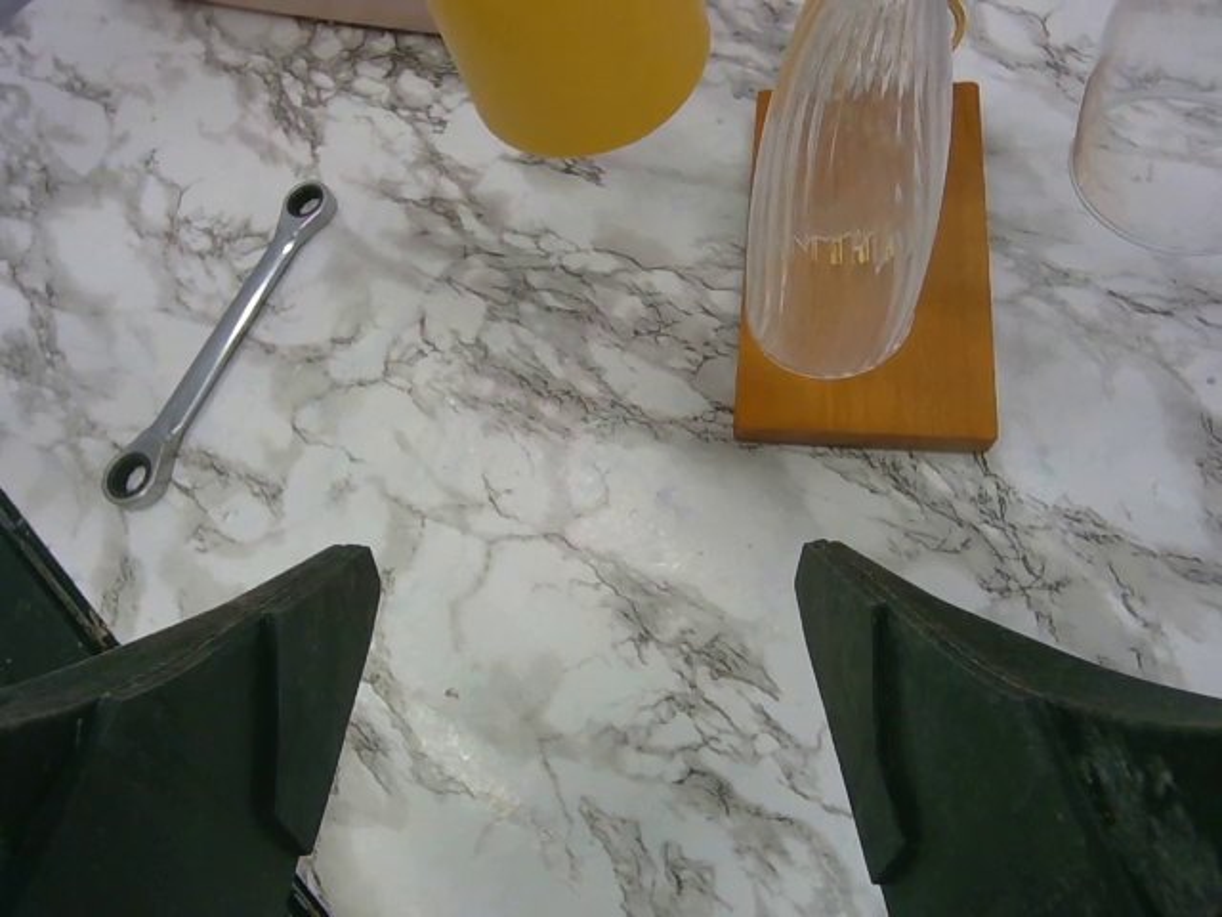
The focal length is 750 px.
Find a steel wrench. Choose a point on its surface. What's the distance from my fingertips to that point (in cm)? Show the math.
Where the fingertips would meet: pixel (585, 562), depth ≈ 14.9 cm
Steel wrench: pixel (138, 476), depth ≈ 43.4 cm
Forward = object depth - fingertip depth = 43.4 - 14.9 = 28.5 cm
Right of the fingertips ≈ -27.3 cm
Down from the fingertips ≈ -1.1 cm
Distance = √(forward² + right² + down²) = √(28.5² + (-27.3)² + (-1.1)²) = 39.5 cm
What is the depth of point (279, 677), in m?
0.106
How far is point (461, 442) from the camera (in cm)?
40.9
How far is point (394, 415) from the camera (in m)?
0.422
